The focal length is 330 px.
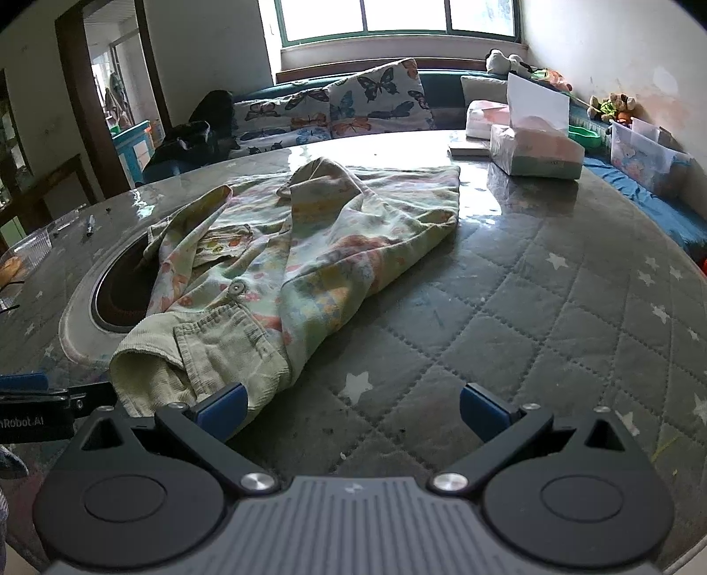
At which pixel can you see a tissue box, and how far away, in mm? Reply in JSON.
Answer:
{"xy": [537, 150], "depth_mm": 345}

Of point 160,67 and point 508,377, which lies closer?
point 508,377

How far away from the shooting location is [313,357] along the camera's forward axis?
0.669 feet

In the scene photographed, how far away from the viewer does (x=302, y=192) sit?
12.37 inches

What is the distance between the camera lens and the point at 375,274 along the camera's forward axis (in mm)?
230

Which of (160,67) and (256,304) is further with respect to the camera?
(160,67)

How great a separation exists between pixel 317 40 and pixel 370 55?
0.47 m

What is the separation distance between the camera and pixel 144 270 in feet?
1.07

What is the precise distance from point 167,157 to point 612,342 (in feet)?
5.64

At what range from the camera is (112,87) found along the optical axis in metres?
2.46

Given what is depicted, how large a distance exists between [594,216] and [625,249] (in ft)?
0.22

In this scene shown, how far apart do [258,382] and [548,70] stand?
2.72m

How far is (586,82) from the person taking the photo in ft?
4.54

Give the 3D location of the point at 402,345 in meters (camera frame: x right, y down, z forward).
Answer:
(0.031, 0.024, 0.203)

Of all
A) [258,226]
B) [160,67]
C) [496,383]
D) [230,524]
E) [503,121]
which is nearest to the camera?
[230,524]

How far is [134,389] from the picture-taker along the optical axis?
15.8cm

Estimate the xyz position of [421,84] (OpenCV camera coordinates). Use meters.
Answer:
(0.398, -1.287, 1.559)

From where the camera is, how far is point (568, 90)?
1541mm
